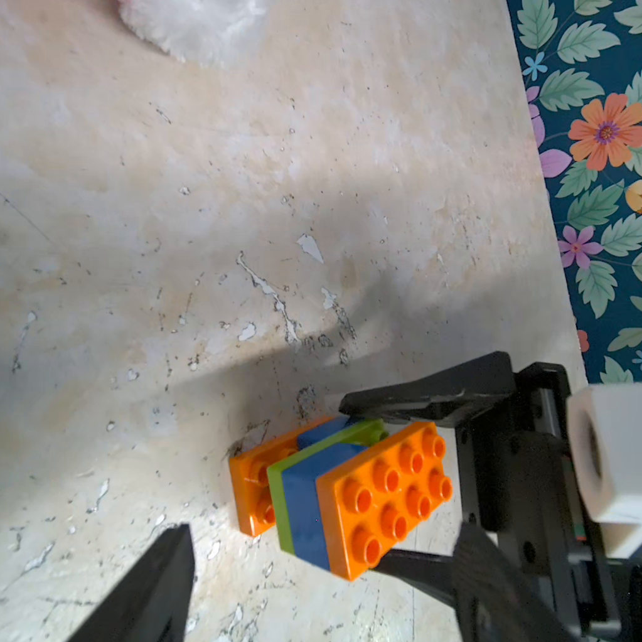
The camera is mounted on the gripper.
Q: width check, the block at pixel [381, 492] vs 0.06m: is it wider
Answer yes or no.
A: No.
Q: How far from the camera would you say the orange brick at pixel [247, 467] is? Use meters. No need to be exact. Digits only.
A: 0.18
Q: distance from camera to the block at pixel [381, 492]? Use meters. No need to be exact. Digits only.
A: 0.15
